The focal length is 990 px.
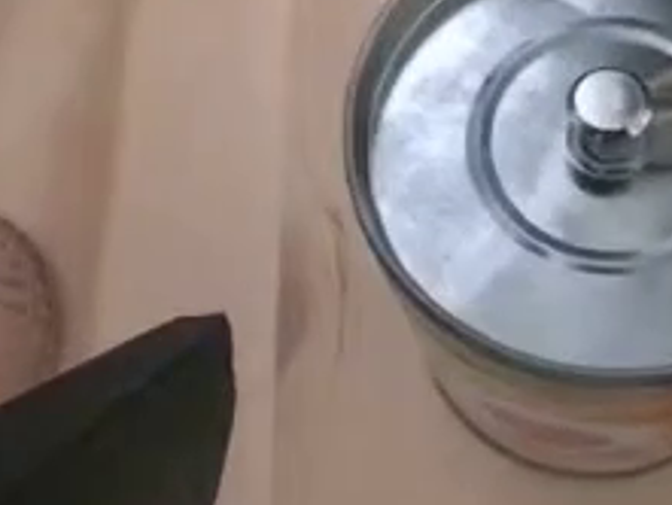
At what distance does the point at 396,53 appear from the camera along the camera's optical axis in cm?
14.5

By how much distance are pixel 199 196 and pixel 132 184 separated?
0.68 inches

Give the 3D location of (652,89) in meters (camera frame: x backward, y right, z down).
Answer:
(-0.134, 0.045, -0.023)

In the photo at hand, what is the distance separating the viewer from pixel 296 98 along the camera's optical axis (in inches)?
9.75

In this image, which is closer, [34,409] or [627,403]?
[34,409]

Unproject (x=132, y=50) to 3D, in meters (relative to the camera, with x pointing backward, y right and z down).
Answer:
(-0.262, -0.051, -0.052)

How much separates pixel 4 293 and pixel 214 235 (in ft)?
0.15

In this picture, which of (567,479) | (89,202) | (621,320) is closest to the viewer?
(621,320)

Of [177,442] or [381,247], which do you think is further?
[381,247]

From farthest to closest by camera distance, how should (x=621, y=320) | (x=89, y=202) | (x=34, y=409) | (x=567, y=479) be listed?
(x=89, y=202) → (x=567, y=479) → (x=621, y=320) → (x=34, y=409)

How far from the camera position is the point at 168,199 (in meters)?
0.25

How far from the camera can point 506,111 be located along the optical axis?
0.14 meters

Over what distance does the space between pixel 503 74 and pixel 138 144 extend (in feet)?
0.43

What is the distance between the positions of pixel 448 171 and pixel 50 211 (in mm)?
140

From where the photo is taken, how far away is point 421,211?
0.450ft

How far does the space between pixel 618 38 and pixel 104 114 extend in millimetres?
154

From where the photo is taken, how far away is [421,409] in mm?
217

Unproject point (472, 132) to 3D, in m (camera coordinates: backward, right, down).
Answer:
(-0.139, 0.020, -0.017)

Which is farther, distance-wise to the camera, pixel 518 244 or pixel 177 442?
pixel 518 244

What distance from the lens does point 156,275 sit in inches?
9.47

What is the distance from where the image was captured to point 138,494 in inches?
3.48

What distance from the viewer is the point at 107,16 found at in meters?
0.27

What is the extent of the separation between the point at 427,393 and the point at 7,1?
0.15m
